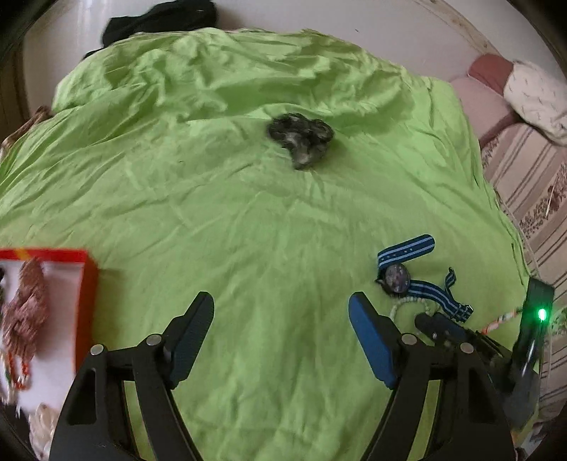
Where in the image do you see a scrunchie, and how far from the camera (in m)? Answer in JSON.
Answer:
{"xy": [301, 139], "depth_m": 0.272}

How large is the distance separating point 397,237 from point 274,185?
172mm

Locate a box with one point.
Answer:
[85,283]

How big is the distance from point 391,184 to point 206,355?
348 mm

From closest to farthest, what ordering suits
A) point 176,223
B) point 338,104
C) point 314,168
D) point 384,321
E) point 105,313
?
point 384,321, point 105,313, point 176,223, point 314,168, point 338,104

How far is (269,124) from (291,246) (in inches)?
7.34

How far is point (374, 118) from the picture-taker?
34.8cm

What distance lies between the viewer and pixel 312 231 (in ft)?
0.758

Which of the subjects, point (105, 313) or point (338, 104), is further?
point (338, 104)

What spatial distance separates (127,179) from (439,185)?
0.508 m

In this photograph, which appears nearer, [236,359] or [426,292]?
[236,359]

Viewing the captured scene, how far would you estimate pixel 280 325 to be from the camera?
6.57 inches

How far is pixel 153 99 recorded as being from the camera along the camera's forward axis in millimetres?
293

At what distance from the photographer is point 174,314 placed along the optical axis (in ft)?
0.501

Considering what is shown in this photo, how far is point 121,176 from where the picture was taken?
22.6 cm

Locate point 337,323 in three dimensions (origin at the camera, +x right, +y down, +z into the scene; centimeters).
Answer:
(5.0, 7.7, 17.9)

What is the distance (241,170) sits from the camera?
270mm

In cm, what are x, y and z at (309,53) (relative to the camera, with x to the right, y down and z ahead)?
(5.1, -34.3, 29.6)

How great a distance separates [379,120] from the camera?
35.2cm
